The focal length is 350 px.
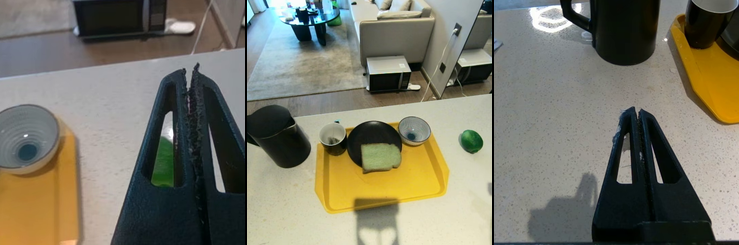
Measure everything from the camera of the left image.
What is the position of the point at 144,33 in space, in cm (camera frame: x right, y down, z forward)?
(11.5, -47.9, 187.1)

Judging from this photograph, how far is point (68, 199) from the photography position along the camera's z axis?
522mm

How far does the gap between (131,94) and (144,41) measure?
1248mm

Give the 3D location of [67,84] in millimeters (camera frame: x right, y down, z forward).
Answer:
(-108, -76, 705)

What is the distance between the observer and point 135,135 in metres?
0.61

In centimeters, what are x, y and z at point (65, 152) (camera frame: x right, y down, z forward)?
(-8.7, 4.6, 56.5)

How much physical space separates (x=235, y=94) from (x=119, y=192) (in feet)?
0.92

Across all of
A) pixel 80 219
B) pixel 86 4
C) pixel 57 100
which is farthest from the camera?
pixel 86 4

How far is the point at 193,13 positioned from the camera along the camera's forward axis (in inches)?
81.10

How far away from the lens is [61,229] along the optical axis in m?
0.50

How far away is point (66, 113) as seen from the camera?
2.152 ft

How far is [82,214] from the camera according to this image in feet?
1.78

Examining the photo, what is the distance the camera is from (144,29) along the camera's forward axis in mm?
1882

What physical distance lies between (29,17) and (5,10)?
6.62 inches

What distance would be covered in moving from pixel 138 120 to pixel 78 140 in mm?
111

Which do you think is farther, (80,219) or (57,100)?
(57,100)

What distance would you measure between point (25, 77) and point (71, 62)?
3.567 ft

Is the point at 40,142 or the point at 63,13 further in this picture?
the point at 63,13

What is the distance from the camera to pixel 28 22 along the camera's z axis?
1969mm

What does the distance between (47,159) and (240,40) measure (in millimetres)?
1573

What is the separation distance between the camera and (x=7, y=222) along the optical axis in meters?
0.53

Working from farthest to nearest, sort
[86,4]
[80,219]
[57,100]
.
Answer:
[86,4], [57,100], [80,219]

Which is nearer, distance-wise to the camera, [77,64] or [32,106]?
[32,106]
